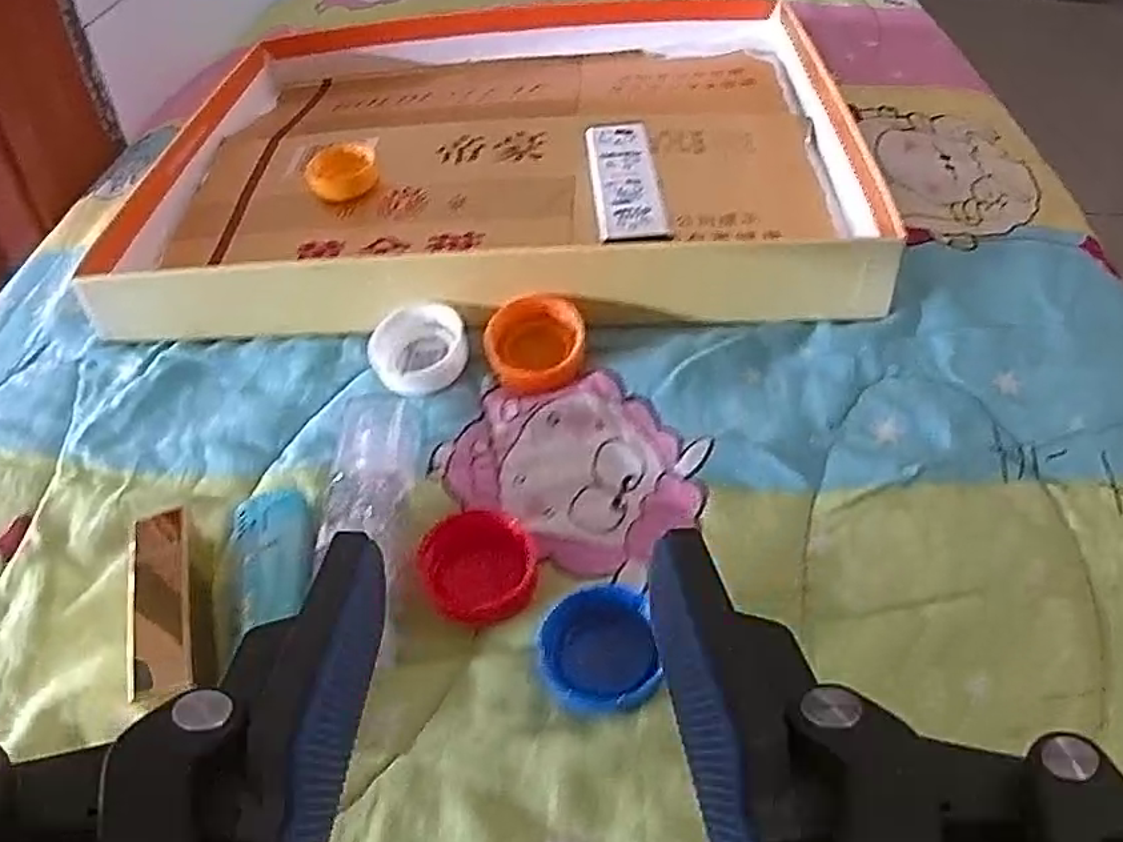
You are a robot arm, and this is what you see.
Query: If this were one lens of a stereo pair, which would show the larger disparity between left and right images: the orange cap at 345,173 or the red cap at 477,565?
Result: The red cap
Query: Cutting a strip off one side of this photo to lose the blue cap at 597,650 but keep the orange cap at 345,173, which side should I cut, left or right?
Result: Right
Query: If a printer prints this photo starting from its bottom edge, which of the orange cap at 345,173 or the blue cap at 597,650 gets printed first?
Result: The blue cap
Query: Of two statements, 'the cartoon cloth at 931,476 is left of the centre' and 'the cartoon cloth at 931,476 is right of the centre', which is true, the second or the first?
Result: The second
